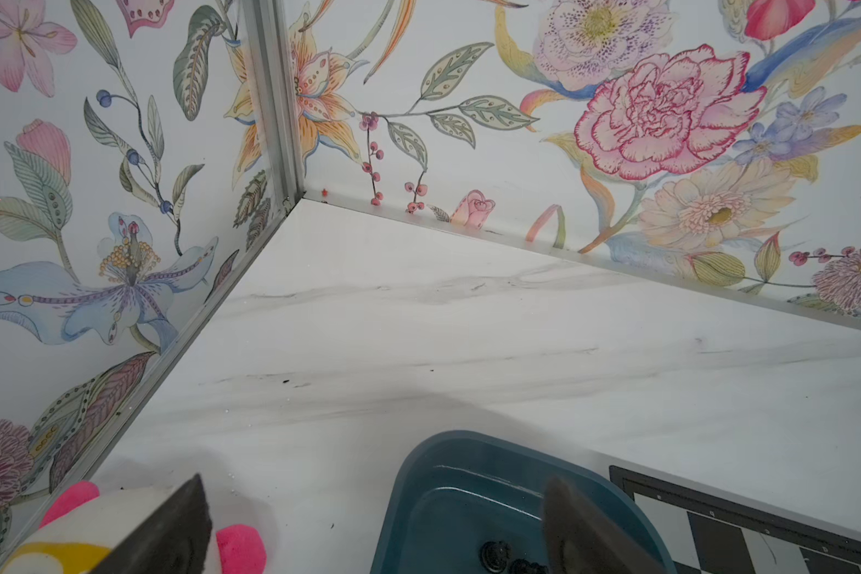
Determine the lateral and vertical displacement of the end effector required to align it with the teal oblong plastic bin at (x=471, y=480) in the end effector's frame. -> 7.5 cm to the right, 15.9 cm down
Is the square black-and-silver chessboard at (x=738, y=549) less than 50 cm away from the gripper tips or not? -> yep
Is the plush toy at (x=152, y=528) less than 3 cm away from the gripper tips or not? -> nope
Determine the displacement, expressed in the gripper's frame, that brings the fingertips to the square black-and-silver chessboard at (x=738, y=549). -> 25.3 cm to the right, 17.7 cm down, 8.9 cm forward
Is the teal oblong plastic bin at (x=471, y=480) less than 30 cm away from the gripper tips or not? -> yep
